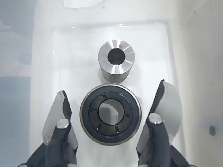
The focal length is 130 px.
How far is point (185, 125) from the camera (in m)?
0.17
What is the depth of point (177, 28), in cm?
18.1
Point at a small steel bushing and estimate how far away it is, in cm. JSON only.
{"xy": [116, 60], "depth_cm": 13.3}
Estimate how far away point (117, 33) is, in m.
0.19
